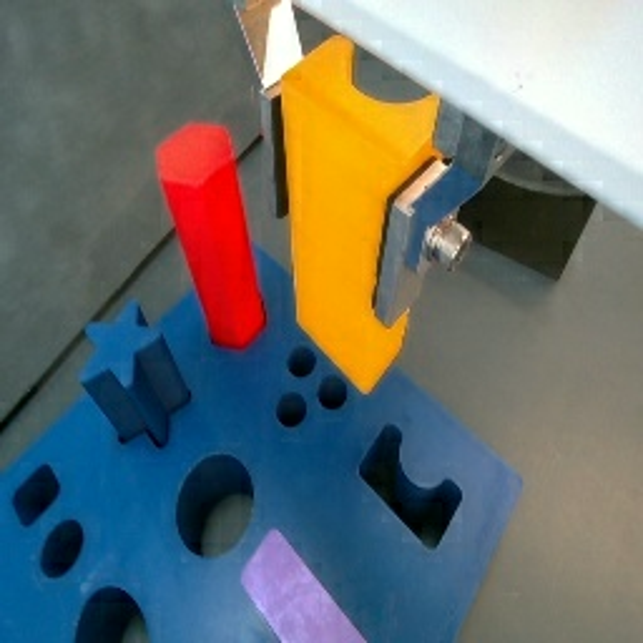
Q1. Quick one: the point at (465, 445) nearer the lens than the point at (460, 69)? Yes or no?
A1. no

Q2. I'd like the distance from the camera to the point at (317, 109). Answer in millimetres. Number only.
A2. 122

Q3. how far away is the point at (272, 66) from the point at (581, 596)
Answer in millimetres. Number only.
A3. 271

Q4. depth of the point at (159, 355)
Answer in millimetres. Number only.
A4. 214

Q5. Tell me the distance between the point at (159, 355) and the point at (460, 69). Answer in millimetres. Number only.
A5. 188

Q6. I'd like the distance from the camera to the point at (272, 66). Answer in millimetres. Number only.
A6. 129

